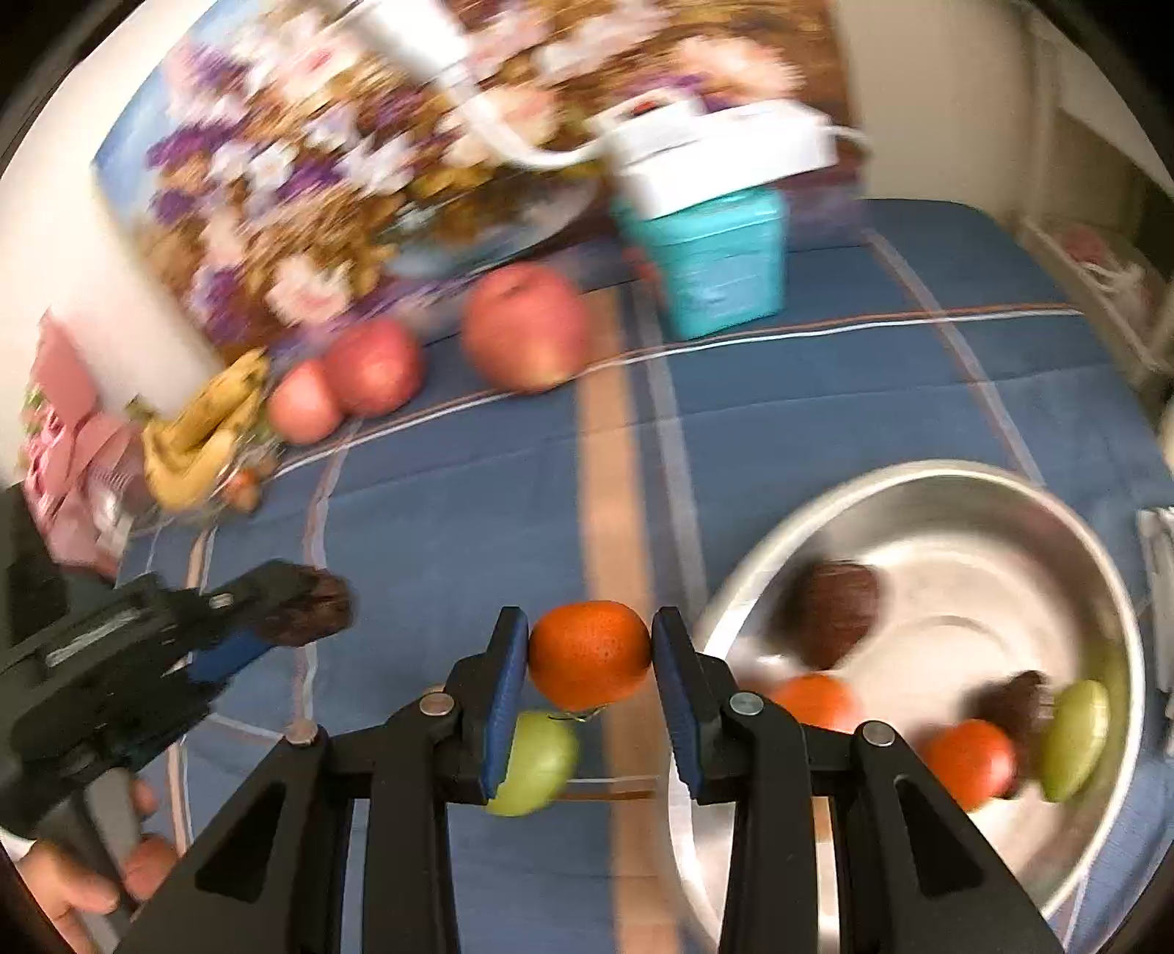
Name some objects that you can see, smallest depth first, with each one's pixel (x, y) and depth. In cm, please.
green fruit: [543, 757], 15.0 cm
white power strip: [666, 155], 16.1 cm
teal plastic container: [719, 263], 20.5 cm
red apple: [526, 326], 22.6 cm
red apple: [375, 366], 27.4 cm
red apple: [303, 409], 29.7 cm

